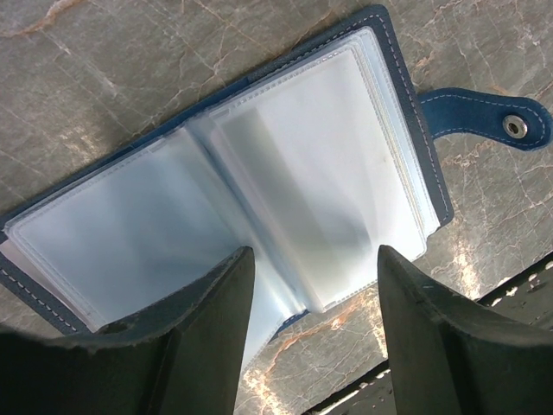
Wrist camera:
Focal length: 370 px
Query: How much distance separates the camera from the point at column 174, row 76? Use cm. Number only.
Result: 13
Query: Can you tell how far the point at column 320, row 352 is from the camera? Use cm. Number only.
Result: 19
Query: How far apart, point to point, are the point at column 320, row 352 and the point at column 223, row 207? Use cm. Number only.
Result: 10
